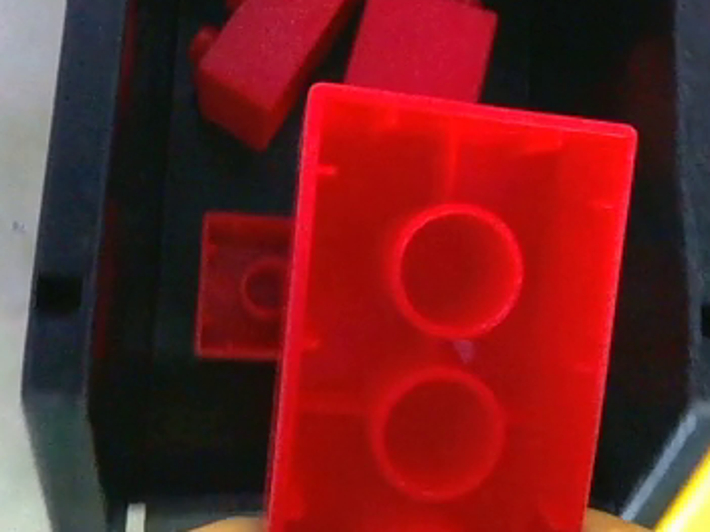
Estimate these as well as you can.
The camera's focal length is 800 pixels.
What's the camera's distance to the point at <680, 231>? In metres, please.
0.143m.
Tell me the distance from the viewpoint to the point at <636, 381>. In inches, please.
6.2in.
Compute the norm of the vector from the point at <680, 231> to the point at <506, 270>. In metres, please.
0.085m.
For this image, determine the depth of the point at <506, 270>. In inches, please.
2.8in.
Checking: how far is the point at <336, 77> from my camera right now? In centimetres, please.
20.2cm.
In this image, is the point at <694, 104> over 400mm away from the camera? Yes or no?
No.
